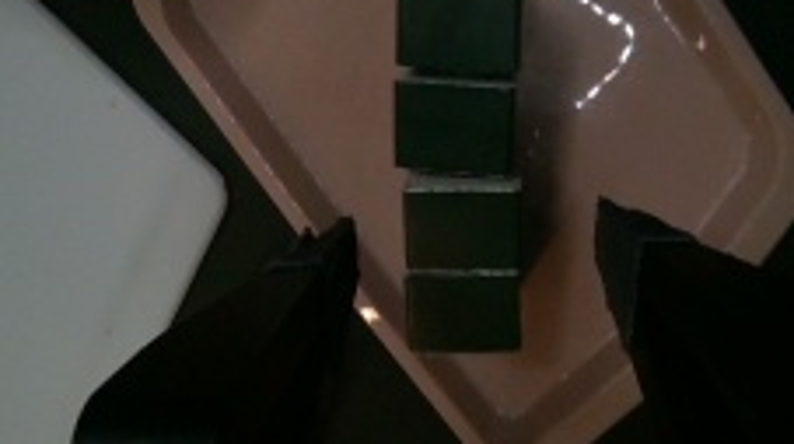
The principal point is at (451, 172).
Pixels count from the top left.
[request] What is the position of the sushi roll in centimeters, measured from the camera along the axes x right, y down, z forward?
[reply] [0.2, -0.2, 16.3]
